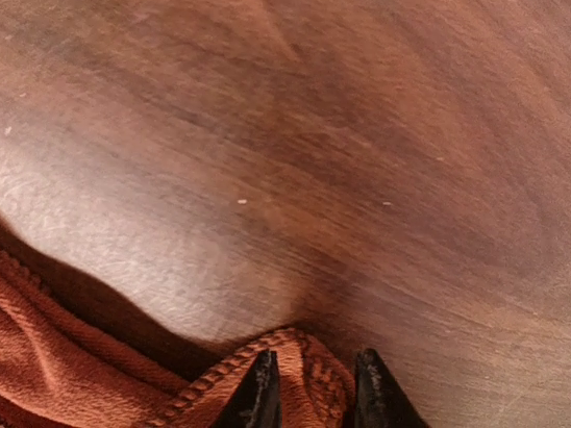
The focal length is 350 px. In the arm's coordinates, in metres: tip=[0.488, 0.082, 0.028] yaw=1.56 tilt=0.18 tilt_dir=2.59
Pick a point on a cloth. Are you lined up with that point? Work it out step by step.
Cloth: at (49, 371)
Spot straight below the gripper: (317, 359)
Offset right in the picture ≈ -0.084 m
Offset up in the picture ≈ -0.001 m
Picture right, in the arm's axes = (cos(yaw), sin(yaw)) = (cos(1.56), sin(1.56)) = (0.011, 1.000)
Picture up, in the arm's axes = (-sin(yaw), cos(yaw)) = (-1.000, 0.011)
Move = offset right × picture right + offset up × picture up = -0.084 × (0.011, 1.000) + (-0.001) × (-1.000, 0.011) = (0.000, -0.084) m
Target = tip + move = (0.488, 0.082) + (0.000, -0.084) = (0.488, -0.002) m
Distance to move = √(0.000² + (-0.084)²) = 0.084 m
Lined up (within 0.02 m)? 0.084 ≥ 0.02, so no
